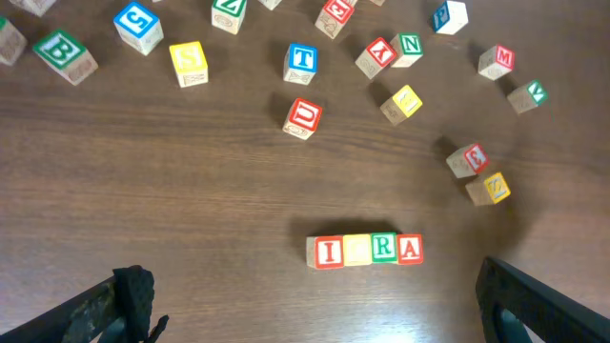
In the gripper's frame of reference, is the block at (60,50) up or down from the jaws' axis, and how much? Move the gripper 0.049 m up.
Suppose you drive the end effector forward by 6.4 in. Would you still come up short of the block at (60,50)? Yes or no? Yes
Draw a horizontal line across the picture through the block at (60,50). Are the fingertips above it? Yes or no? No.
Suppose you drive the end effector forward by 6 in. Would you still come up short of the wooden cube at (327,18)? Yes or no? Yes
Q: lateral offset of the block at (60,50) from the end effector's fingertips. 0.217 m to the left.
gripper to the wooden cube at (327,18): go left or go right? Going by the photo, right.
